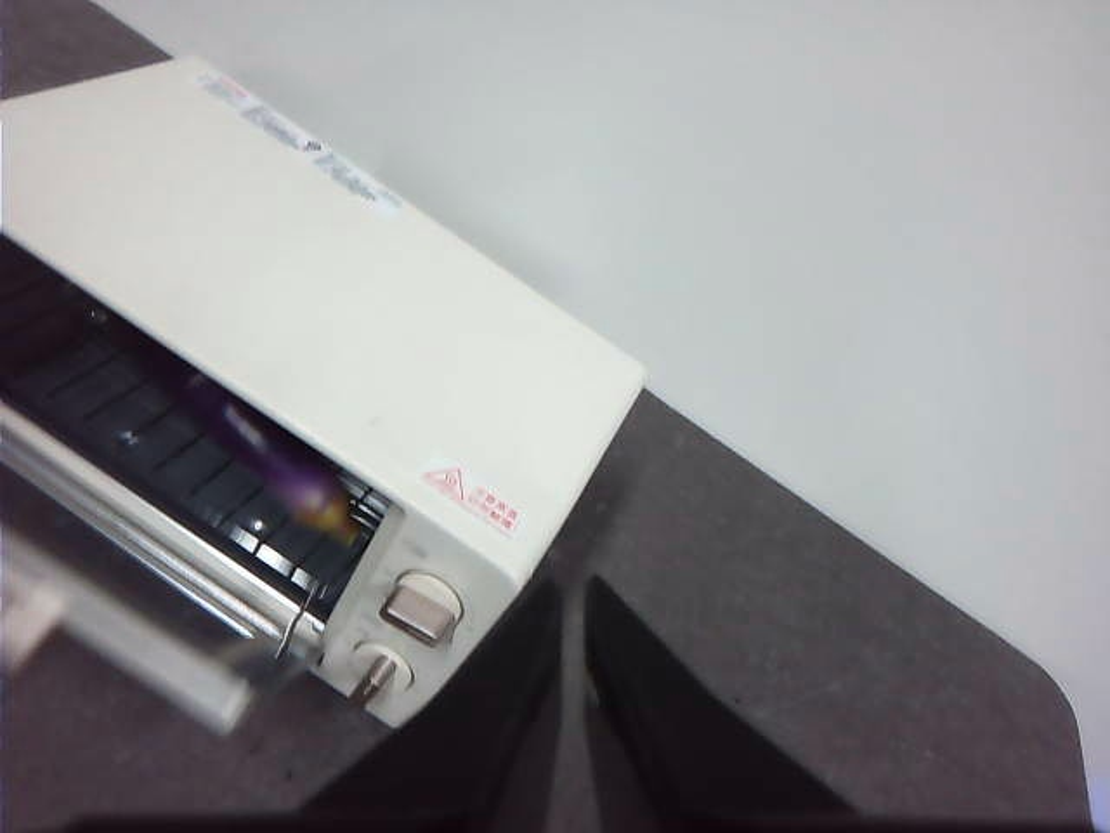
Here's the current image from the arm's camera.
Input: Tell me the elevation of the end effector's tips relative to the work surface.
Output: Approximately 15.1 in.
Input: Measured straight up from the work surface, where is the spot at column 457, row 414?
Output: Approximately 8.0 in.
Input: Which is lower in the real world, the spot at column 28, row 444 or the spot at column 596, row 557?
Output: The spot at column 596, row 557.
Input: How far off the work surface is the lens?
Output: Approximately 18.9 in.
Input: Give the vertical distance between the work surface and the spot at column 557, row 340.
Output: Approximately 7.9 in.
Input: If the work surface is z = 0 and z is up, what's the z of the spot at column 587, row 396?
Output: Approximately 7.9 in.
